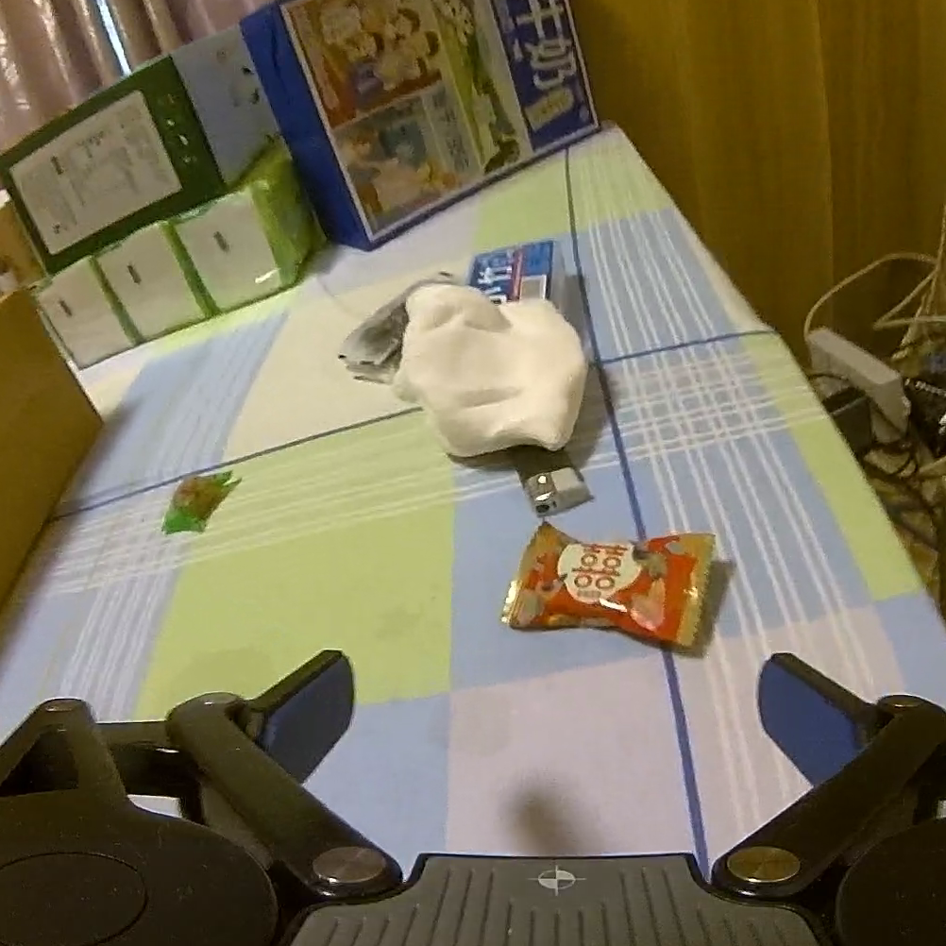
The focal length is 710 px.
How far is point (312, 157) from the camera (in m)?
0.51
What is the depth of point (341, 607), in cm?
27.9
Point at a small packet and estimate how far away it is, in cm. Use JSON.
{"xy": [649, 590], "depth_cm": 23.0}
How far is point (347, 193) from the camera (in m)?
0.51
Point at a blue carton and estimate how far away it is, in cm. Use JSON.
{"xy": [417, 79], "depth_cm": 50.0}
